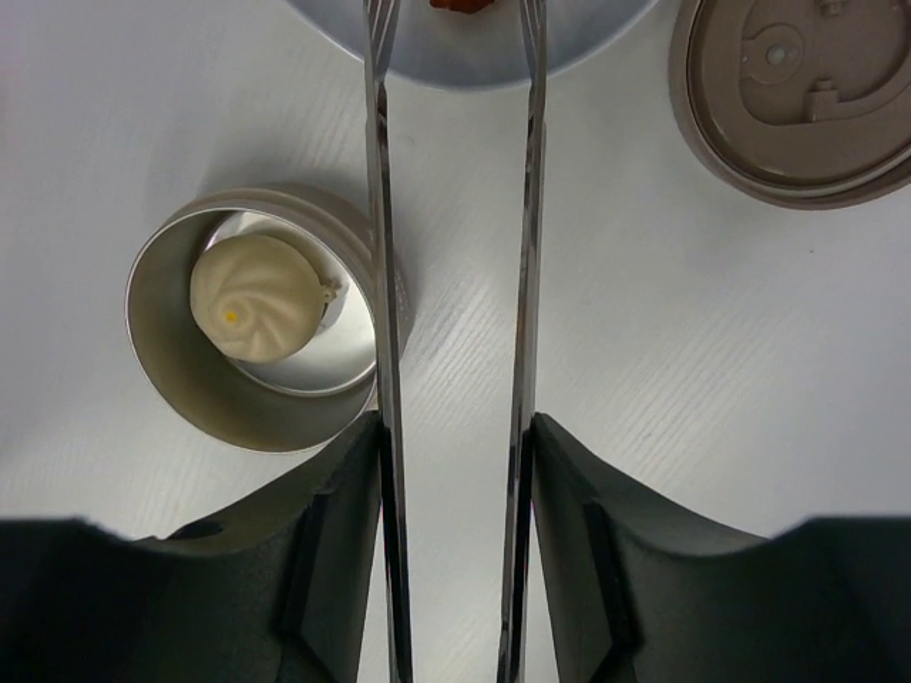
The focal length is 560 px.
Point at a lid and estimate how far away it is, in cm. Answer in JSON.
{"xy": [792, 91], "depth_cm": 21.5}
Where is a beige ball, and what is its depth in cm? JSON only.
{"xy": [258, 295], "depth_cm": 23.4}
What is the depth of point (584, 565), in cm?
8.4
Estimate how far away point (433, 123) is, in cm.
23.8
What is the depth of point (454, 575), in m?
0.335
